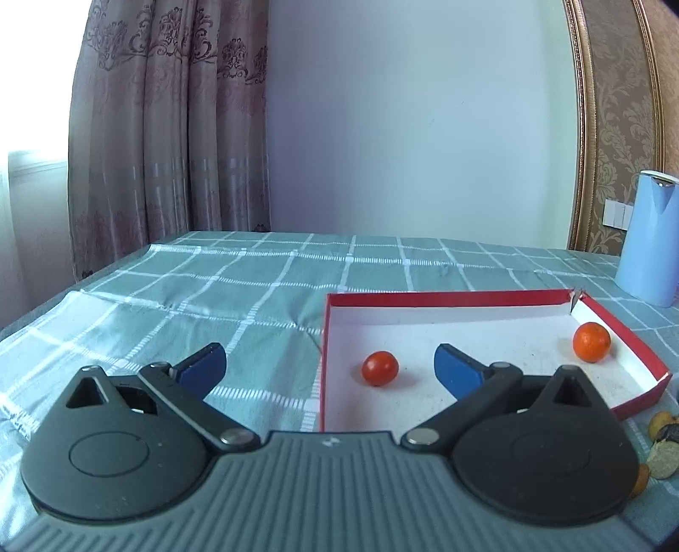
1. Pixel (102, 333) or pixel (248, 105), farther from camera? Tell me briefly.
Farther: pixel (248, 105)
2. What is the depth value of pixel (146, 247)? Tell me briefly.
About 575mm.
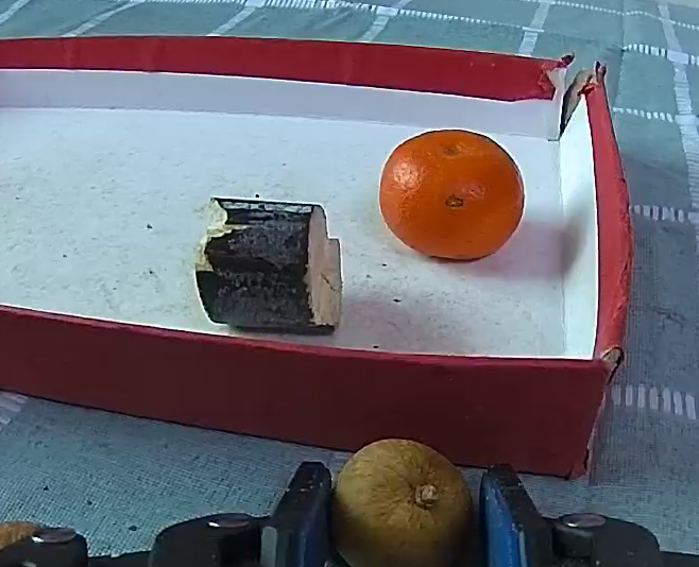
3. Pixel (165, 103) or pixel (183, 484), farther from camera? Tell me briefly.
Farther: pixel (165, 103)
4. What is the depth value of pixel (581, 307)? Tell me briefly.
About 216mm.
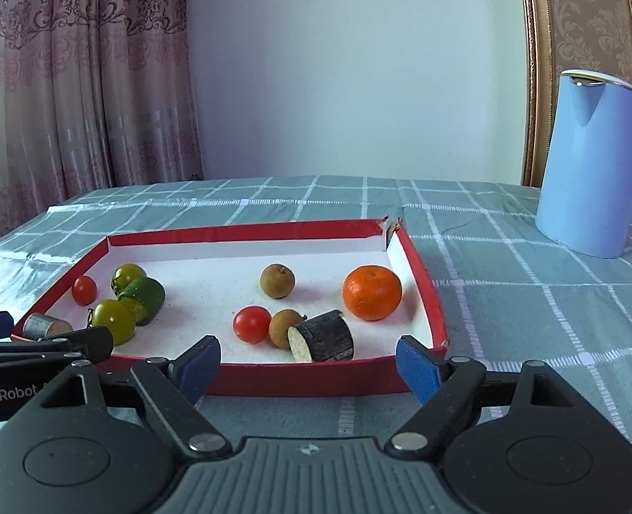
5. Pixel (400, 41) or pixel (180, 115), farther from camera? Tell me briefly.
Farther: pixel (180, 115)
6. What is the depth value of pixel (422, 164)? Tell me briefly.
About 1067mm.
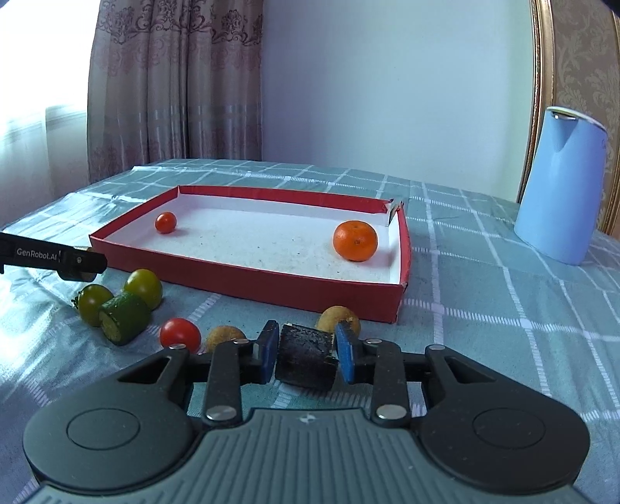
7. Pixel (113, 277) or pixel (434, 168), farther from camera? Tell me briefly.
Farther: pixel (434, 168)
8. What is the depth value of pixel (237, 44)? Tell me briefly.
About 1083mm.
